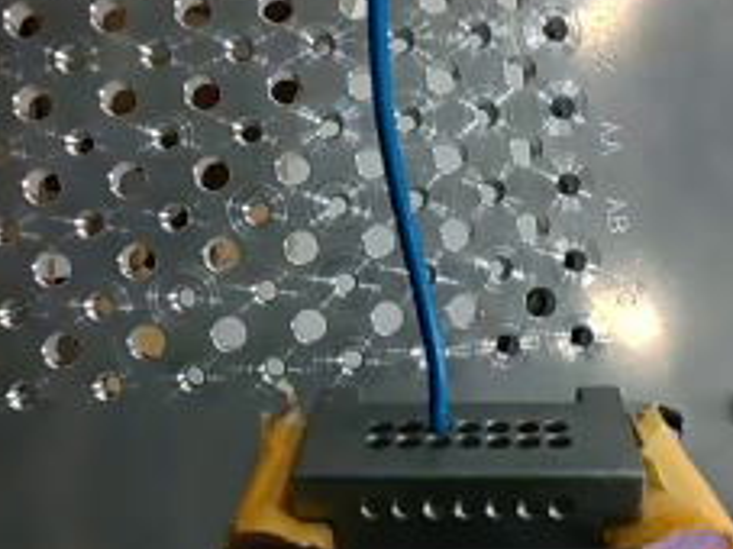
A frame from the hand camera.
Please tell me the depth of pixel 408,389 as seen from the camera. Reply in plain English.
Pixel 408,389 is at a depth of 24.9 cm.

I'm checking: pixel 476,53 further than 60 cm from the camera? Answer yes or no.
no

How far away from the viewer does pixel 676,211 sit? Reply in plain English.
The camera is separated from pixel 676,211 by 25.2 cm.

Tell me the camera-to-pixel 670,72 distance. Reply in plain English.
Pixel 670,72 is at a depth of 25.2 cm.

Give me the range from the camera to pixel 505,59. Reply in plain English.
Pixel 505,59 has a depth from the camera of 25.0 cm.

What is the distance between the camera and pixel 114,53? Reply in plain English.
Relative to the camera, pixel 114,53 sits at a depth of 24.7 cm.

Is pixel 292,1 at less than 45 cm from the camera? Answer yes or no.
yes

